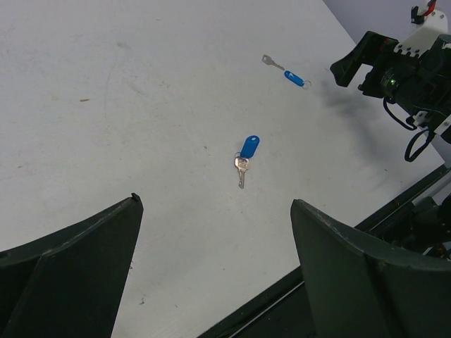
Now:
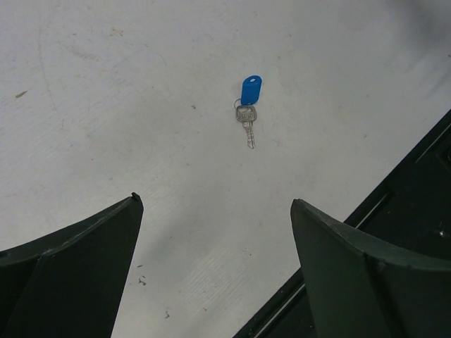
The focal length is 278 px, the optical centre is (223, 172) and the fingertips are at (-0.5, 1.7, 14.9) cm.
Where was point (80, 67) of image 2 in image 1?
[133, 97]
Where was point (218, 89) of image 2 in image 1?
[225, 141]
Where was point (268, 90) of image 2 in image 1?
[260, 153]
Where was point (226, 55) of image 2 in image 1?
[235, 122]
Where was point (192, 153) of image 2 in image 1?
[197, 178]
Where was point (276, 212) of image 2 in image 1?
[251, 240]
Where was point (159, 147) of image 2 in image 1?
[173, 166]
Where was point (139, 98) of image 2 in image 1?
[168, 130]
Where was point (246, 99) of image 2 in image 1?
[244, 153]
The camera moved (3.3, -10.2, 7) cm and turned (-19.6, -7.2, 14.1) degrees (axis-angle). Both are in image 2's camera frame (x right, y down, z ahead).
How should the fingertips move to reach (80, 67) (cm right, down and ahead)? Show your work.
In image 1: (133, 97)
Lens distortion: small
With the camera's turn undone = (133, 97) rotated by (19.6, 7.2, -14.1) degrees = (130, 11)
Shift in y = 11 - 67 = -56 px
Pixels from centre = 11 - 172 = -161 px
Depth = (focal length * move down - pixels from centre * move ahead) / shift = (278 * (-10.2) - (-161) * 7) / (-56) = (-2835.6 - (-1127)) / (-56) = -1708.6 / (-56) = 30.5 cm
Right of the camera ≈ -15.9 cm
Down from the camera ≈ -11.7 cm
From the fingertips = (right, down, depth) - fingertips = (-15.9, -11.7, 30.5) - (-0.5, 1.7, 14.9) = (-15.4, -13.4, 15.6) cm
Would closing now pinch that exact spot? no
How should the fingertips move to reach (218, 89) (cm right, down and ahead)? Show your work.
In image 1: (225, 141)
Lens distortion: small
With the camera's turn undone = (225, 141) rotated by (19.6, 7.2, -14.1) degrees = (241, 33)
Shift in y = 33 - 89 = -56 px
Pixels from centre = 33 - 172 = -139 px
Depth = (focal length * move down - pixels from centre * move ahead) / shift = (278 * (-10.2) - (-139) * 7) / (-56) = (-2835.6 - (-973)) / (-56) = -1862.6 / (-56) = 33.3 cm
Right of the camera = (x - centre x) * depth / focal length = (218 - 223) * 33.3 / 278 = -0.6 cm
Down from the camera = (y - centre y) * depth / focal length = (89 - 172) * 33.3 / 278 = -9.9 cm
From the fingertips = (right, down, depth) - fingertips = (-0.6, -9.9, 33.3) - (-0.5, 1.7, 14.9) = (-0.1, -11.6, 18.4) cm
Would closing now pinch that exact spot? no
